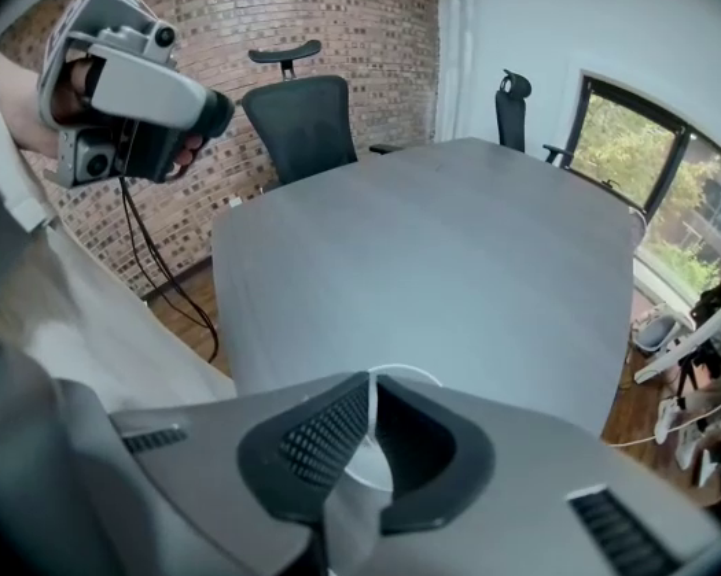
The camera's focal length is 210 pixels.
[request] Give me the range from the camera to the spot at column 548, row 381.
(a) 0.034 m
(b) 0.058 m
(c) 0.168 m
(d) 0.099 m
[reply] (c) 0.168 m
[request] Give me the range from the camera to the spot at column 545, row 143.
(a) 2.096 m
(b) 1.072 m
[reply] (b) 1.072 m
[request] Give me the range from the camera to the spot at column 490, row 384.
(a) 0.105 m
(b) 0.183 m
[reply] (b) 0.183 m
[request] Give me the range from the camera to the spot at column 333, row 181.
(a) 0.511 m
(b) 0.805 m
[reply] (a) 0.511 m
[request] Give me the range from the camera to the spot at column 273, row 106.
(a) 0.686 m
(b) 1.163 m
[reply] (a) 0.686 m
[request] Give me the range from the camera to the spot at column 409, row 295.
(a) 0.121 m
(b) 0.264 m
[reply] (b) 0.264 m
